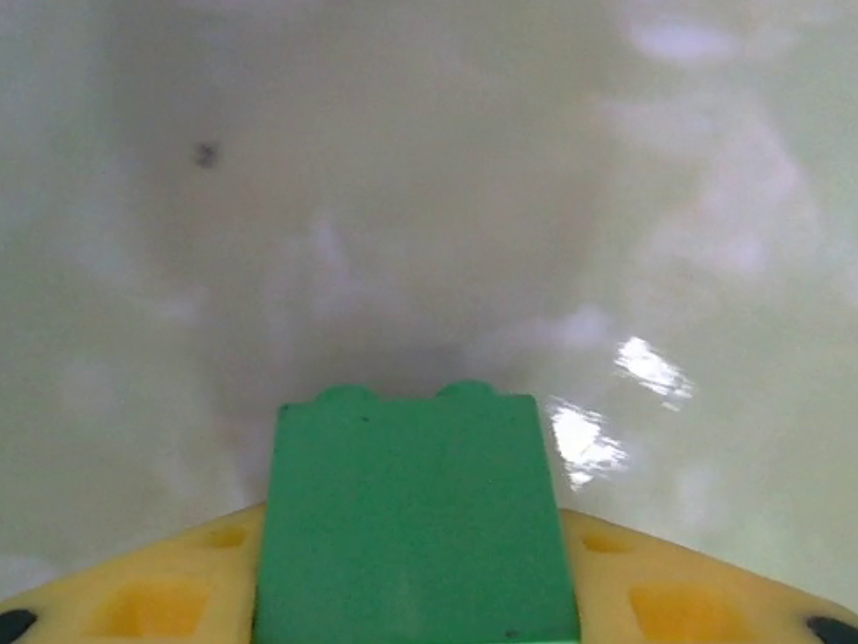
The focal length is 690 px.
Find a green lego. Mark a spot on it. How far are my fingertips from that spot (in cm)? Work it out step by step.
Where the fingertips would meet: pixel (415, 501), depth ≈ 9.5 cm
Green lego: pixel (416, 574), depth ≈ 7.0 cm
Forward = object depth - fingertip depth = 7.0 - 9.5 = -2.5 cm
Right of the fingertips ≈ 0.0 cm
Down from the fingertips ≈ -0.1 cm
Straight-line distance = √(forward² + right² + down²) = √((-2.5)² + 0.0² + (-0.1)²) = 2.5 cm
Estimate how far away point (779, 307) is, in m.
0.104
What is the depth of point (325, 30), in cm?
9.4
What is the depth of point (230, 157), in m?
0.093
